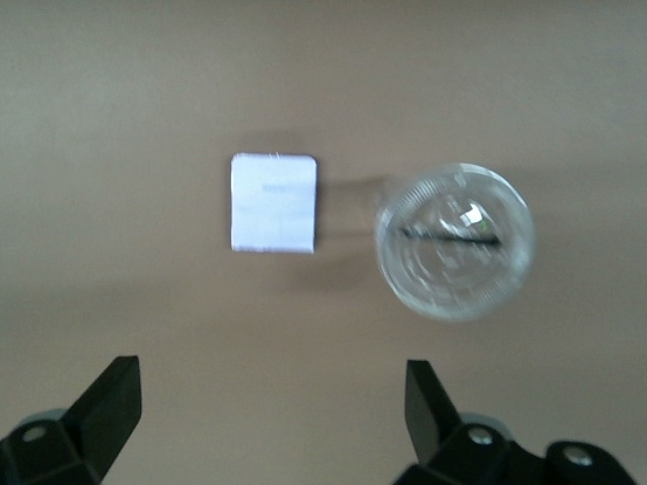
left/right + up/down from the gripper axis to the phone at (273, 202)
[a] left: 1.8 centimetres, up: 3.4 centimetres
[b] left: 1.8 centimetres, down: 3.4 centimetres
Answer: [a] left: 1.8 centimetres, up: 3.4 centimetres
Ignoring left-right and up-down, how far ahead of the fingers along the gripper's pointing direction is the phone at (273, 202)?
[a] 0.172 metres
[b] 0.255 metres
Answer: [b] 0.255 metres
